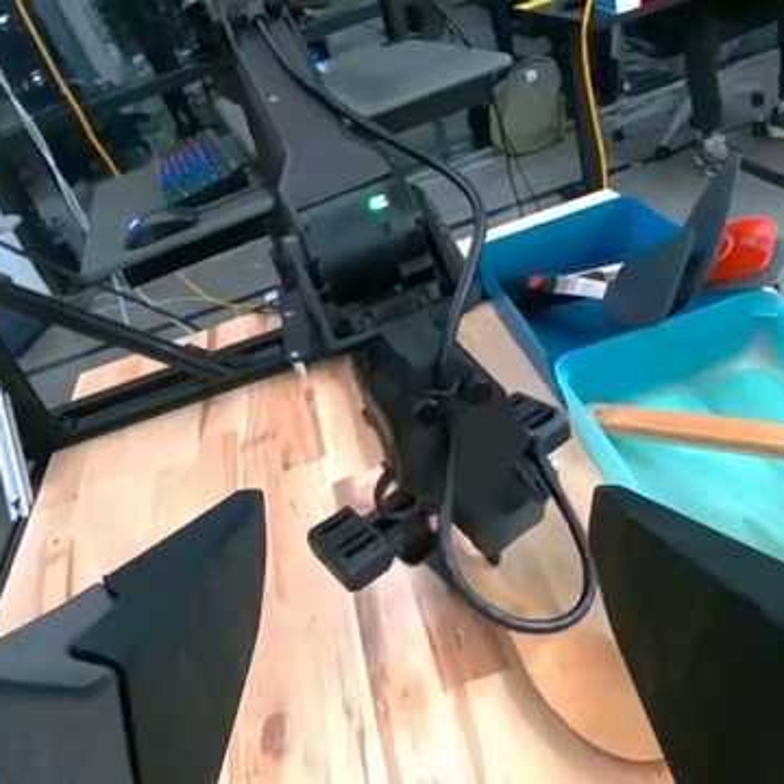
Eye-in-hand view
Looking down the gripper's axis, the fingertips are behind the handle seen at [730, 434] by 33.1 centimeters.
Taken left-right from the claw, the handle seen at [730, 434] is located 22.5 centimeters right.
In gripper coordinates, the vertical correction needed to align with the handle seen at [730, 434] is 13.2 centimeters down.
